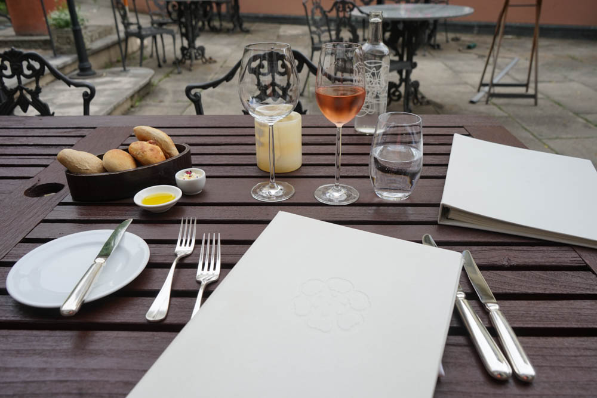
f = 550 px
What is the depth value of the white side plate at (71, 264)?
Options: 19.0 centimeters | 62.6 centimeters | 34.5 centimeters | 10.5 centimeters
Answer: 62.6 centimeters
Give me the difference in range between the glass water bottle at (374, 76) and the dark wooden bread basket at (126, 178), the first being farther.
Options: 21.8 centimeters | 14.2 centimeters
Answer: 21.8 centimeters
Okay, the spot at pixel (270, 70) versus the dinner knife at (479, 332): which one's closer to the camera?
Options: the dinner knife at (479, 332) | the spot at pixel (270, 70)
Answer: the dinner knife at (479, 332)
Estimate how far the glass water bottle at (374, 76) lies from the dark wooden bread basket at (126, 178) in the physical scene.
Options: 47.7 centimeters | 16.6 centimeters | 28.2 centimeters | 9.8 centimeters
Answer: 47.7 centimeters
